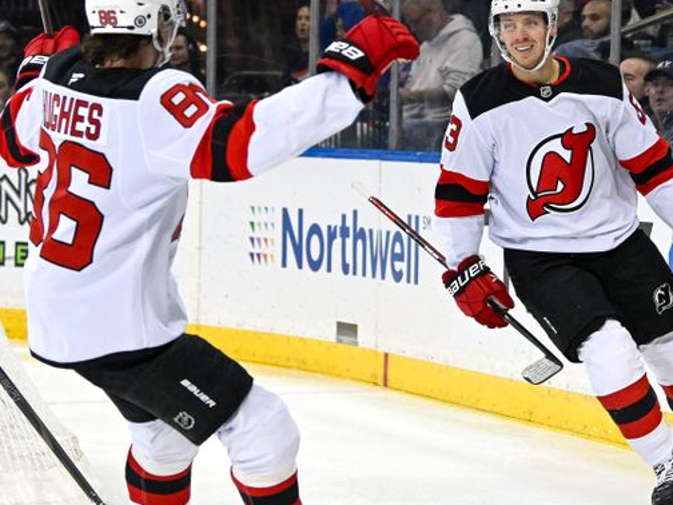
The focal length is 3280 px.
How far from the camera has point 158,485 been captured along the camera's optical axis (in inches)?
242

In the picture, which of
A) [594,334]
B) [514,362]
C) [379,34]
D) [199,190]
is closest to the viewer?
[379,34]

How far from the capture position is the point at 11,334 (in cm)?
1432

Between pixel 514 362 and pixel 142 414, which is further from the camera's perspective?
pixel 514 362

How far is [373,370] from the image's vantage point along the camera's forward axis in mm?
11849

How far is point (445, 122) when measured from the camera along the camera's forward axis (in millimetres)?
11873

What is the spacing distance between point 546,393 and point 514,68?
2.78m

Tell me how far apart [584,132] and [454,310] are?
350cm

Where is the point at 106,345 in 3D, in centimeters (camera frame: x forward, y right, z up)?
(556, -39, -16)

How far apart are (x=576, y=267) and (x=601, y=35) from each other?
3.15 meters

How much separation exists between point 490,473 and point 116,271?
3.38m

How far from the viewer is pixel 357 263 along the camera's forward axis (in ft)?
39.1

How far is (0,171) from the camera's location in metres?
14.3

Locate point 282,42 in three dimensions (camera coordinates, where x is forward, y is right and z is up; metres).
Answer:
(13.68, -0.23, 0.88)

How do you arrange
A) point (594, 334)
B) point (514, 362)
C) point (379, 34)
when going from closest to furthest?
point (379, 34) → point (594, 334) → point (514, 362)

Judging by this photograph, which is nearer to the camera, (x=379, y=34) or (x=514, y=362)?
(x=379, y=34)

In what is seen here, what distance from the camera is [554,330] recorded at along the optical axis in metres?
7.34

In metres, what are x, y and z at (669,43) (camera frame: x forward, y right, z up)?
(9.92, 1.01, 0.63)

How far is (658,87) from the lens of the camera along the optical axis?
996cm

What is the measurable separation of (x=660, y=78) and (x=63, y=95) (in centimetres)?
466

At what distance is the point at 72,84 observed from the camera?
218 inches

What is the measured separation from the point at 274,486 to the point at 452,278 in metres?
1.80
